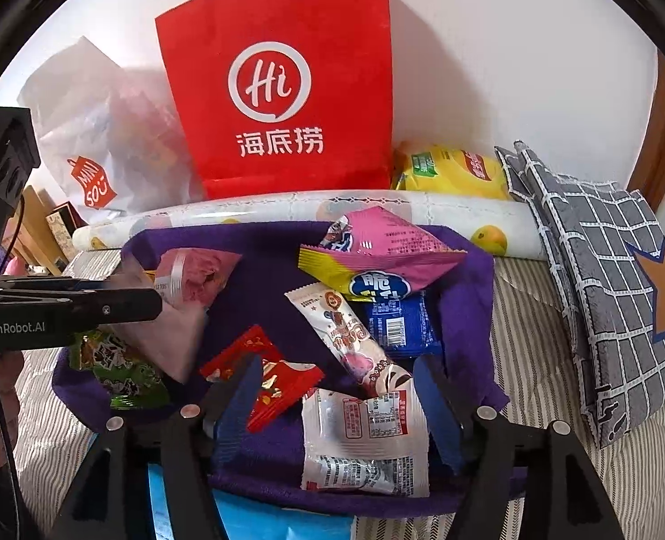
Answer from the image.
(1) At what distance from the camera does point (133, 306) appear?
Solution: 124 millimetres.
(2) At what distance from the camera does point (217, 247) appear?
Solution: 257 millimetres.
(3) At what distance from the camera does point (333, 427) appear?
Solution: 127 millimetres.
(4) At what distance from the camera does point (146, 295) appear?
Solution: 134 millimetres.
(5) At what distance from the camera does point (282, 226) appear?
Solution: 242 millimetres.
